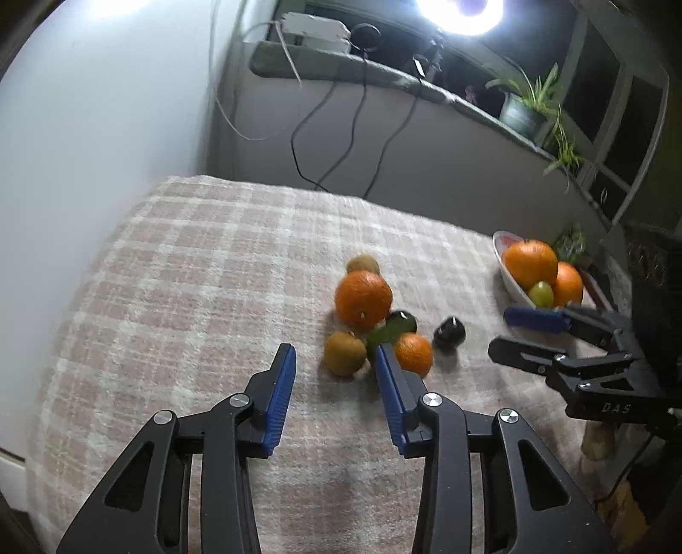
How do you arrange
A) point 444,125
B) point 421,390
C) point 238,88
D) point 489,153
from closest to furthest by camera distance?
1. point 421,390
2. point 238,88
3. point 444,125
4. point 489,153

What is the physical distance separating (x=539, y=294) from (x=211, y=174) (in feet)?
2.05

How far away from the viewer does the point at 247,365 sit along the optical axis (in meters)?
0.14

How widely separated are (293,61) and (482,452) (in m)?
0.58

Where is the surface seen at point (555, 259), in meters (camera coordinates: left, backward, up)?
(-0.255, -0.225, 0.027)

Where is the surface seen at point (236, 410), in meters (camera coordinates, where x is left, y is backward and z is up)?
(0.032, -0.072, -0.040)

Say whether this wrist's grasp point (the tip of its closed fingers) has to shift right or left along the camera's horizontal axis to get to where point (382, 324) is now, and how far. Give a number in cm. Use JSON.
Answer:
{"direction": "right", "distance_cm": 3.2}

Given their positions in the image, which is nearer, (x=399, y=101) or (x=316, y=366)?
(x=316, y=366)

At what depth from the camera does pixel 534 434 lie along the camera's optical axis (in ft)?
0.17

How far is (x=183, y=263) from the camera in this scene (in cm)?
17.7

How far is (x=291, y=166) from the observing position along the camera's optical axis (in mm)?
523

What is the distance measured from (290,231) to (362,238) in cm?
7.3

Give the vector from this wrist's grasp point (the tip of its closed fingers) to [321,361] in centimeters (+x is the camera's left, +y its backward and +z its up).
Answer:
(0.9, -2.7, -1.3)

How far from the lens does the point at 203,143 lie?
399 millimetres

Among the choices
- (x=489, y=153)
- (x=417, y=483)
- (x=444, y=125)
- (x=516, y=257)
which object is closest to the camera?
(x=417, y=483)

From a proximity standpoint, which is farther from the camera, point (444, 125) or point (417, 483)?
point (444, 125)

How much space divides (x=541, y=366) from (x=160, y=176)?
435 millimetres

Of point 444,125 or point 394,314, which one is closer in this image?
point 394,314

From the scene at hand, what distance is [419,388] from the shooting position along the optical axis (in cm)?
8.7

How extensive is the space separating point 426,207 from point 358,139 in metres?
0.27

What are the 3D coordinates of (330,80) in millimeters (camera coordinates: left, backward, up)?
(11, -395, 392)

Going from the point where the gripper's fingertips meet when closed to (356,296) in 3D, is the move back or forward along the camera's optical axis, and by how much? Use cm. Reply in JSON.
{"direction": "forward", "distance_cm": 3.8}

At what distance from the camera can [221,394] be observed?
123mm

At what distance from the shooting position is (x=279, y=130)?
0.46 meters

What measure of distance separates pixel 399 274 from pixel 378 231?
0.212 ft

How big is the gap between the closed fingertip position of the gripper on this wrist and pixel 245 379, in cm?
5.4

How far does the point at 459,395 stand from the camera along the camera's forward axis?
0.16 metres
